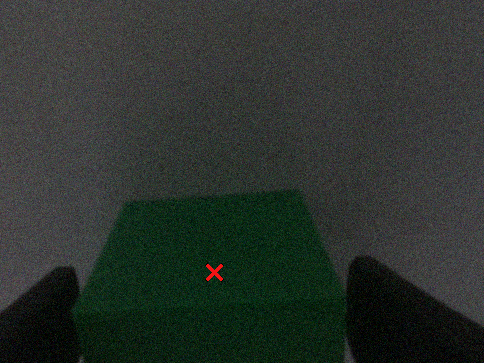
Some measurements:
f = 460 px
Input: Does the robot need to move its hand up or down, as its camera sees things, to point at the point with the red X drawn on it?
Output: up
